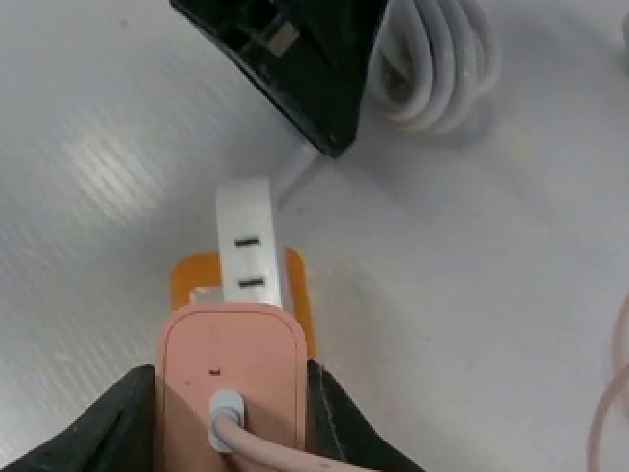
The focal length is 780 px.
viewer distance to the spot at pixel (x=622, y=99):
34 centimeters.
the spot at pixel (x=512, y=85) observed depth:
34 centimeters.
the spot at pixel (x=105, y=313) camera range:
30 centimeters.
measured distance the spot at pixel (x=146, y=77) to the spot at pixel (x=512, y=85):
16 centimeters.
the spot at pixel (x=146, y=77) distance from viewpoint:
34 centimeters.
